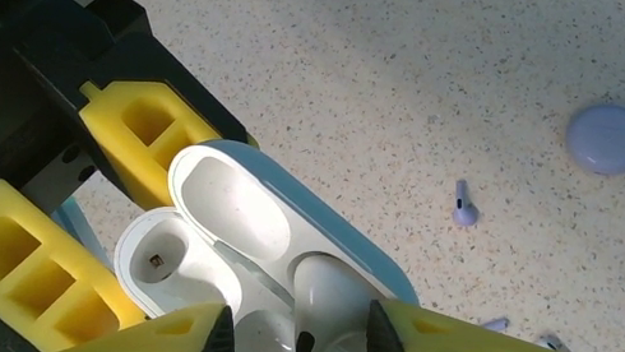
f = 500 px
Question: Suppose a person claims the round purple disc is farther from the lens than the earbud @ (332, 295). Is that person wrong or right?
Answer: Right

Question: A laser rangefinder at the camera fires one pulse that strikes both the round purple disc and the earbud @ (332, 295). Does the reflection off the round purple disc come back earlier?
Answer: No

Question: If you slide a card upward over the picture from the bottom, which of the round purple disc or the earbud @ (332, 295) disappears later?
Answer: The round purple disc

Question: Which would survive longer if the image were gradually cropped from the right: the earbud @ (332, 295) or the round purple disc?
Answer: The earbud

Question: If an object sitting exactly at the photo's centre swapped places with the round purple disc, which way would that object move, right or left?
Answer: Right

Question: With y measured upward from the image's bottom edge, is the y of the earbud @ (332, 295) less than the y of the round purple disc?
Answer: Yes

